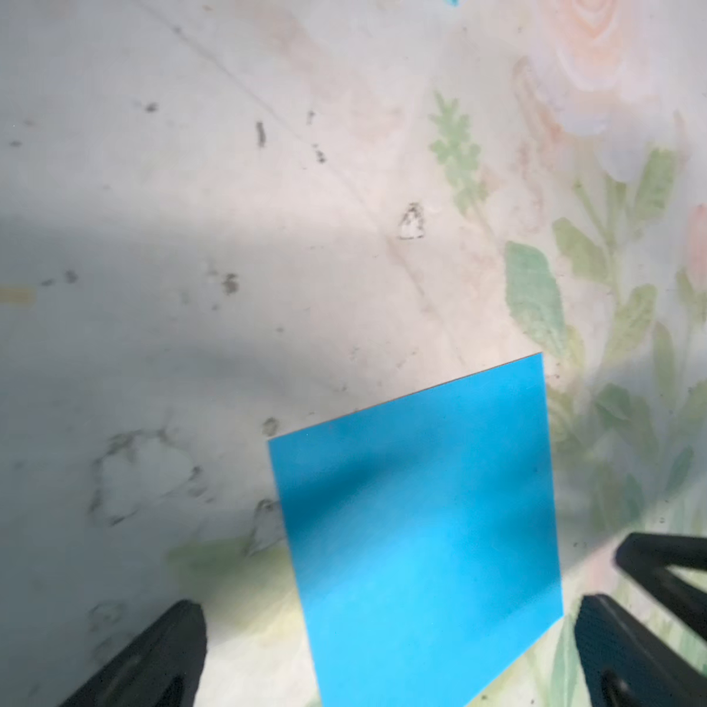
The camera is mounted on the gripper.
Input: The gripper needs to line up with the bright blue paper seen at <418, 484>; what side-to-side move does that take? Give it in cm. Just the number. Count right as positive.
Output: 0.9
Input: Question for the scene: gripper goes 2 cm ahead in its facing direction — is the bright blue paper seen at <418, 484> still beyond it?
Output: yes
